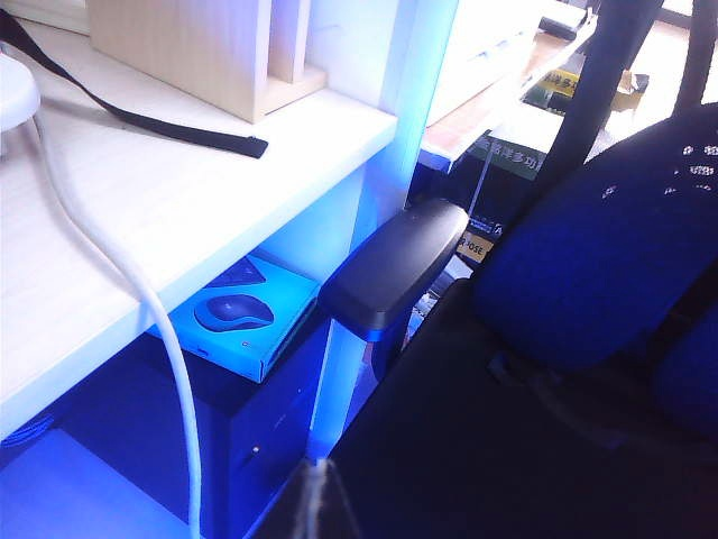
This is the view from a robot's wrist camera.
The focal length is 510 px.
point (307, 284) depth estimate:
71.8 cm
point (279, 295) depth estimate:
69.1 cm
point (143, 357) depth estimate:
63.7 cm
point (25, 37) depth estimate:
40.6 cm
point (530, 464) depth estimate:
57.6 cm
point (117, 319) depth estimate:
27.9 cm
